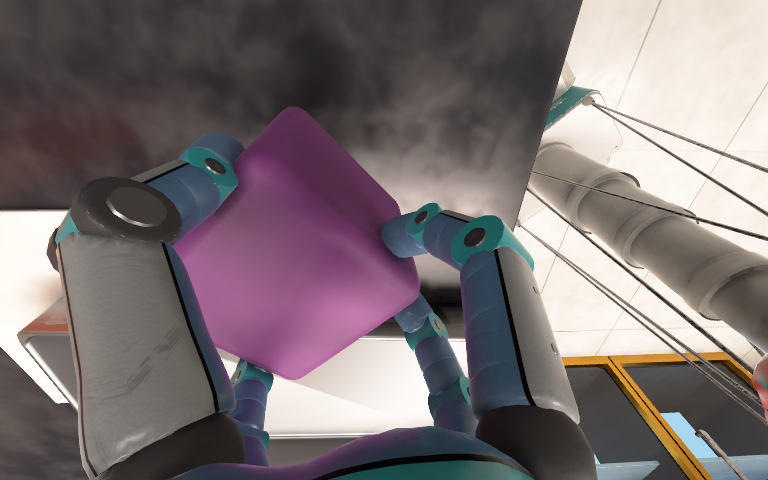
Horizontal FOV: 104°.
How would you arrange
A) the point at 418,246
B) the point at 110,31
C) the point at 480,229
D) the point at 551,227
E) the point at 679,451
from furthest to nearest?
1. the point at 679,451
2. the point at 551,227
3. the point at 110,31
4. the point at 418,246
5. the point at 480,229

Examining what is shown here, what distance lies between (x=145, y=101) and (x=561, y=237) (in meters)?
1.618

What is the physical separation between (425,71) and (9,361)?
1.755 ft

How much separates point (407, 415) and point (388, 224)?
41.7 cm

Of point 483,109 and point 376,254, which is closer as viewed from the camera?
point 376,254

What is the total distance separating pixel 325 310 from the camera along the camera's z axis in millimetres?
112

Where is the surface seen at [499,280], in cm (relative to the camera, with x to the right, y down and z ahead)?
(2.3, 0.8, 6.0)

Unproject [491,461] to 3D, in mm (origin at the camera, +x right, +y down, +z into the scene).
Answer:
(11, 22, 30)

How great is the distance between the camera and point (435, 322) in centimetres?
12.6

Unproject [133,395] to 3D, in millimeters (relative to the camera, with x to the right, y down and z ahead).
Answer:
(-31, 19, 38)

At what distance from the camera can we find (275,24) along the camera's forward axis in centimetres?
19.2

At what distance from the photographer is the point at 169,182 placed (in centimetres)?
6.3

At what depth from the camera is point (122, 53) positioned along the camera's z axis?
0.640 ft

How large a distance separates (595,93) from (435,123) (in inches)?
37.51

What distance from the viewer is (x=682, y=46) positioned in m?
1.053

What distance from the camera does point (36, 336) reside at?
26.6 centimetres

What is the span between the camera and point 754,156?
50.82 inches

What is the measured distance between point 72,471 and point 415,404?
22.23 inches

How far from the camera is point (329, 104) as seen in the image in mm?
218

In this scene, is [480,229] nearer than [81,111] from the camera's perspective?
Yes

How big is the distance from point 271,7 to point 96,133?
0.518 ft

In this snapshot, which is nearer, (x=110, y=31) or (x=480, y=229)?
(x=480, y=229)

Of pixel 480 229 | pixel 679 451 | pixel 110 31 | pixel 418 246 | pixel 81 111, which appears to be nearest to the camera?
pixel 480 229
